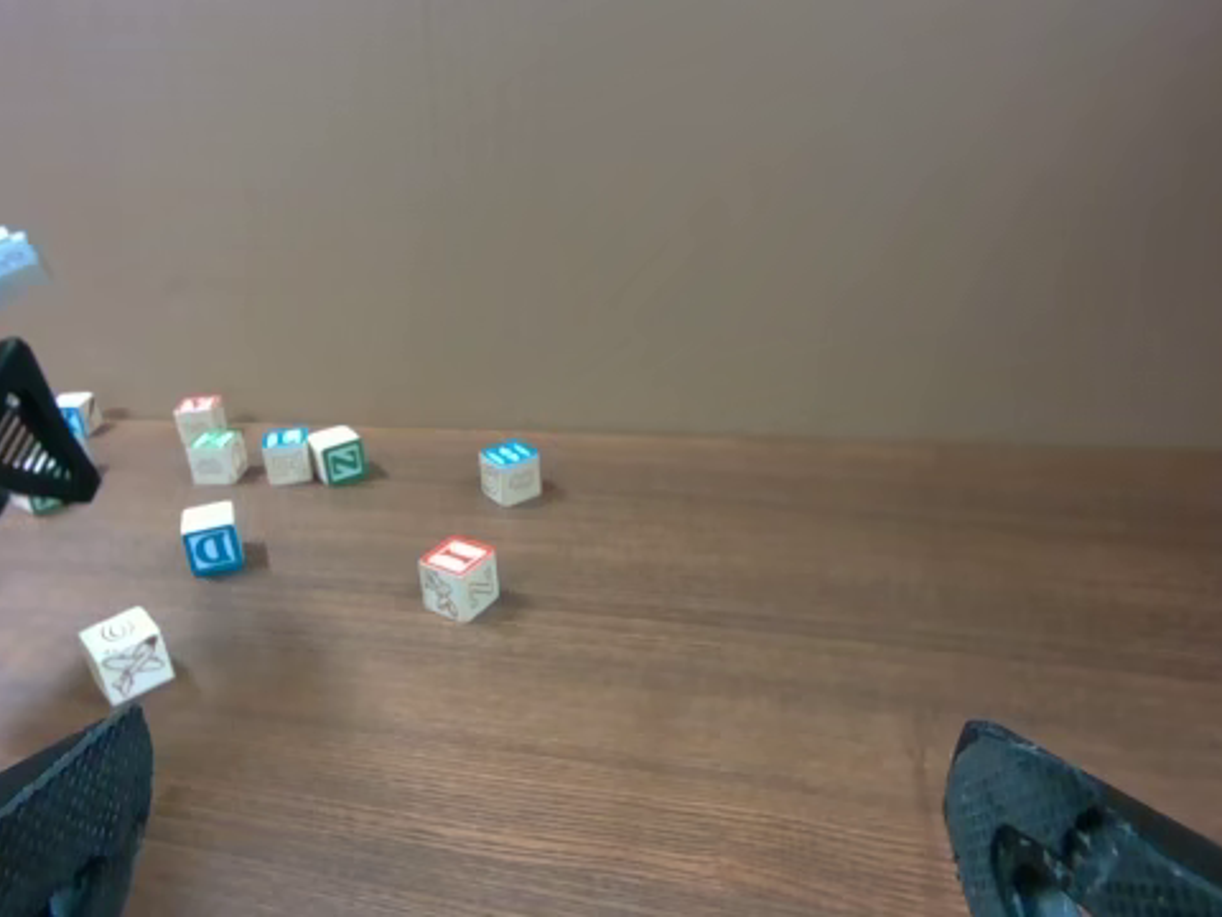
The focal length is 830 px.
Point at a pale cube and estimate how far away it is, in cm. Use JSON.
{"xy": [131, 663], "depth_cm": 37.8}
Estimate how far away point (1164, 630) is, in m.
0.387
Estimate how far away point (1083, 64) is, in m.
0.471
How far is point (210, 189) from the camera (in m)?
0.616
